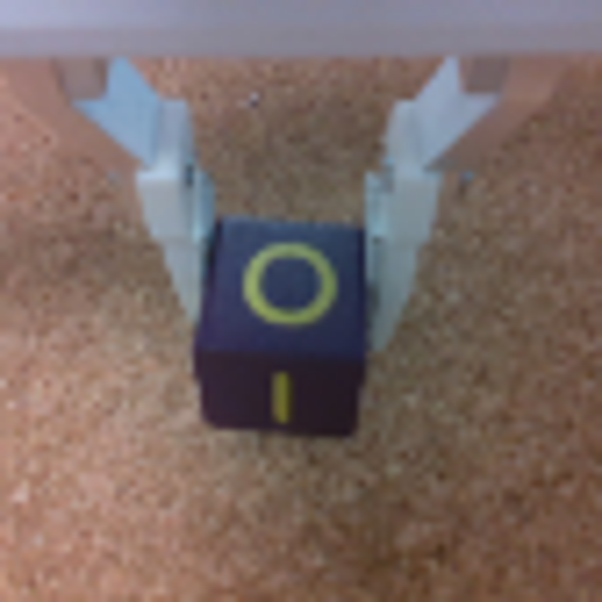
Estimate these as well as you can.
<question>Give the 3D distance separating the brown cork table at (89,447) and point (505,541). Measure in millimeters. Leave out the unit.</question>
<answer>112</answer>
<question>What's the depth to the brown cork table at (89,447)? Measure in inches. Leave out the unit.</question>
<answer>8.2</answer>
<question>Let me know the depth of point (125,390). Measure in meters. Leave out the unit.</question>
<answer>0.218</answer>
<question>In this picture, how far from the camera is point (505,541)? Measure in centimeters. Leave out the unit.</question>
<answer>18.5</answer>
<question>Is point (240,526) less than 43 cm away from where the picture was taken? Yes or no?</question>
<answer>yes</answer>
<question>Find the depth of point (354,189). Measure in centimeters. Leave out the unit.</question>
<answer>25.9</answer>
